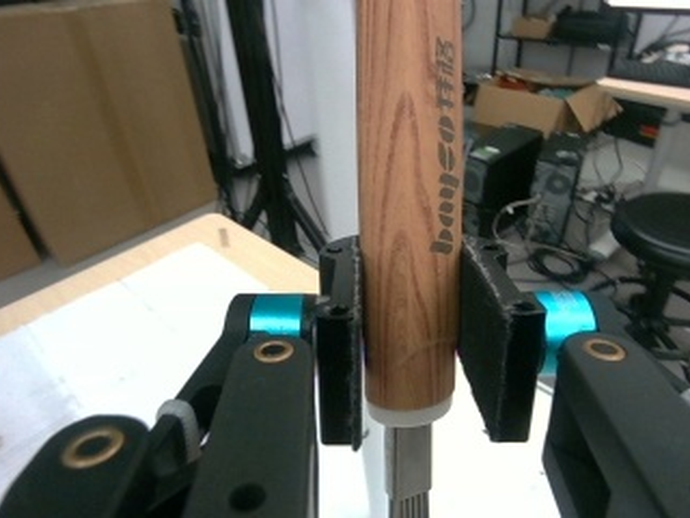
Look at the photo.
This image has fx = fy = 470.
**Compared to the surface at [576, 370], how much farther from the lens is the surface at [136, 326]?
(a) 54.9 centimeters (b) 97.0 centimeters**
(a) 54.9 centimeters

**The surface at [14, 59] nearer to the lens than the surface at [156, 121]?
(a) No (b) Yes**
(b) Yes

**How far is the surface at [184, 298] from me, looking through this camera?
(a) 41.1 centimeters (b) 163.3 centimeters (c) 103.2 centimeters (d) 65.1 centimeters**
(d) 65.1 centimeters

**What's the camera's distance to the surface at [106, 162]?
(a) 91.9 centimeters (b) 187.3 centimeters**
(b) 187.3 centimeters

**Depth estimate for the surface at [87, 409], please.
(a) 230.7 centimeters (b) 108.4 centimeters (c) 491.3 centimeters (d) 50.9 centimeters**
(d) 50.9 centimeters

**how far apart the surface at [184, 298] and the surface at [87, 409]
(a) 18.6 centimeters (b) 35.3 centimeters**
(a) 18.6 centimeters

